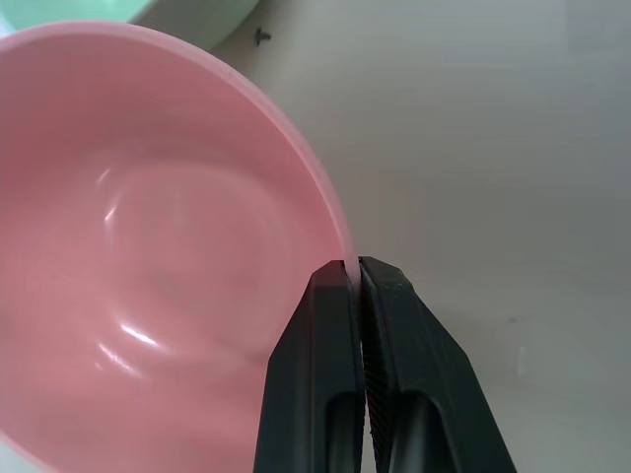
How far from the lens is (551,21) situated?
123mm

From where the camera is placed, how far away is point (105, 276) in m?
0.145

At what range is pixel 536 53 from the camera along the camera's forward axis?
12.5cm

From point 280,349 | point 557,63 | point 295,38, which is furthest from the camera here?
point 295,38

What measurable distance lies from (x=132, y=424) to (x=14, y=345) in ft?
0.165

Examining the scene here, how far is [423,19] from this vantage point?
0.460ft

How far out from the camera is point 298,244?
11.8 centimetres

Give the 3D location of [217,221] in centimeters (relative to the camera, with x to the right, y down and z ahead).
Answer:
(-3.3, -0.6, 13.1)

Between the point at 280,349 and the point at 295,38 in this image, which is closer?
the point at 280,349

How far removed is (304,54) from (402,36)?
40 mm

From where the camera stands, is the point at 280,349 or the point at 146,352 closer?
the point at 280,349

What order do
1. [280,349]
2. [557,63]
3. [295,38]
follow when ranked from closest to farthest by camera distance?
[280,349]
[557,63]
[295,38]

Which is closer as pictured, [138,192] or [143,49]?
[143,49]

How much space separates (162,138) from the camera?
0.387 feet

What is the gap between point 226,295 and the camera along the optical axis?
137 millimetres

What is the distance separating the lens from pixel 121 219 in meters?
0.140

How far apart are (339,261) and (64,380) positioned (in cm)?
12.0

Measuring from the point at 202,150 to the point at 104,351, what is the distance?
0.291 ft

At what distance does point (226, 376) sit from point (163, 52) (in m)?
0.107

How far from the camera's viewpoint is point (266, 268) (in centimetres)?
12.8

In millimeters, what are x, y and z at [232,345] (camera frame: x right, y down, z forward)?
(-30, 39, 140)

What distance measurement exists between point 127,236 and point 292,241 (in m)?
0.065

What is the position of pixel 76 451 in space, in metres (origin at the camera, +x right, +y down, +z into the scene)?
(-0.081, 0.073, 0.130)
